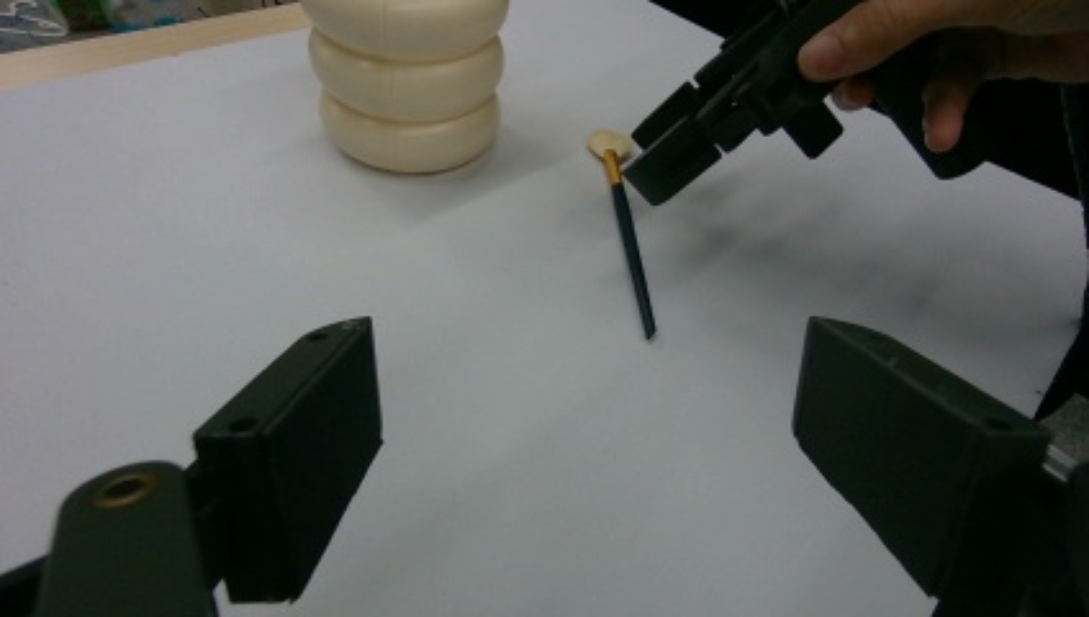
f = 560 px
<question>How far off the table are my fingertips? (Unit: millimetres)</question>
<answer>108</answer>
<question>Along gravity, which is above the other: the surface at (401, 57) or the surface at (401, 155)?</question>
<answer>surface at (401, 57)</answer>
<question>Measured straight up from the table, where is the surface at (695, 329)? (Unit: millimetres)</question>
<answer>0</answer>
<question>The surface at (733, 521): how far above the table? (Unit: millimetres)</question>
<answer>0</answer>
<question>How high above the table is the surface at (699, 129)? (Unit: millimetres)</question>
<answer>77</answer>
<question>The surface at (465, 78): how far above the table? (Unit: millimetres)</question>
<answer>57</answer>
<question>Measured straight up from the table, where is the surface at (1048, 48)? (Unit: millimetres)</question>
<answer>128</answer>
